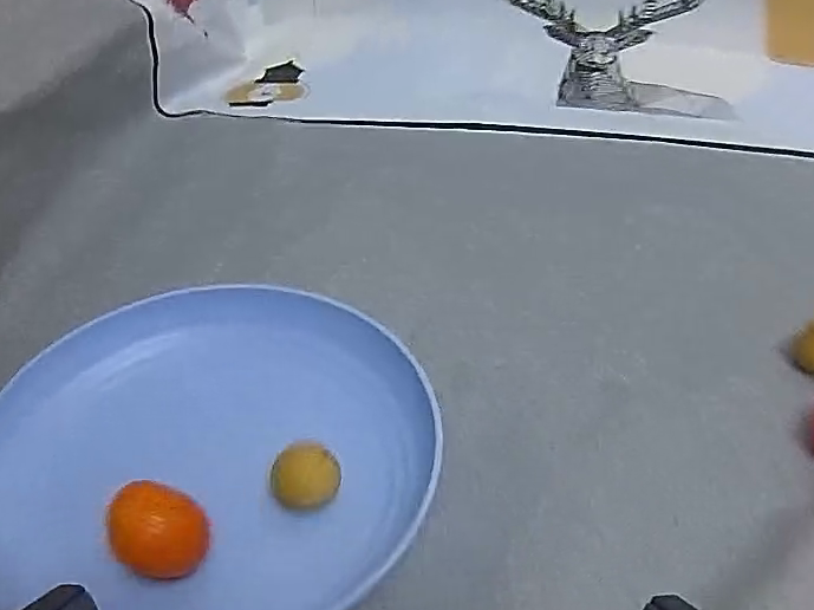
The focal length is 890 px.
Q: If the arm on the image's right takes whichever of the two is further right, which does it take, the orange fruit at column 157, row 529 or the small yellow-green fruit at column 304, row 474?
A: the small yellow-green fruit
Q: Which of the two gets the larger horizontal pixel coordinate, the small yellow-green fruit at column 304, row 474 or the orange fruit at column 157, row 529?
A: the small yellow-green fruit
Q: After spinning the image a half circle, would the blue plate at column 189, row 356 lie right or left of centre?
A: right
